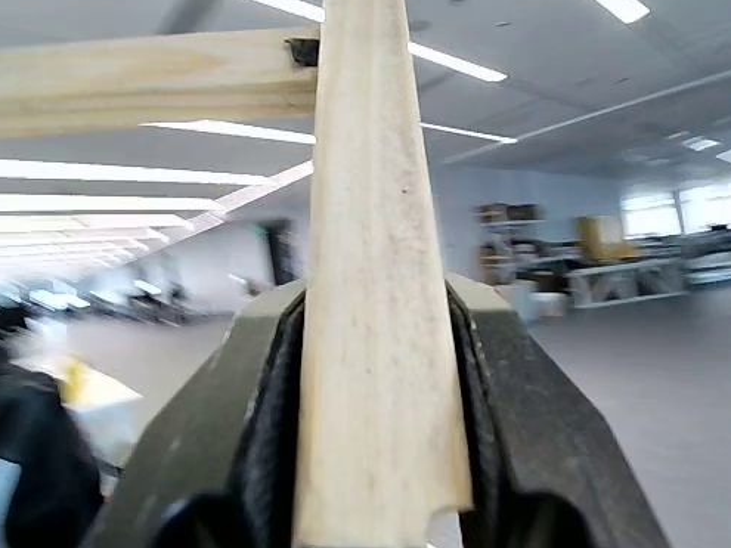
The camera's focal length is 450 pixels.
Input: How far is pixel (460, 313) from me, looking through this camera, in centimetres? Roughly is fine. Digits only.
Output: 7
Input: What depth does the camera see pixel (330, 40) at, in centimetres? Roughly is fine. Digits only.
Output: 10
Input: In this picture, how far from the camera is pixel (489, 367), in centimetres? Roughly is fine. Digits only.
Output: 6
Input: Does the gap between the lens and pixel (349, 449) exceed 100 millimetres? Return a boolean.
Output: False
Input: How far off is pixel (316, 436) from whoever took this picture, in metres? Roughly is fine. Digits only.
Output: 0.06
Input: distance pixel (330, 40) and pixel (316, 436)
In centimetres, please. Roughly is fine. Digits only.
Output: 9
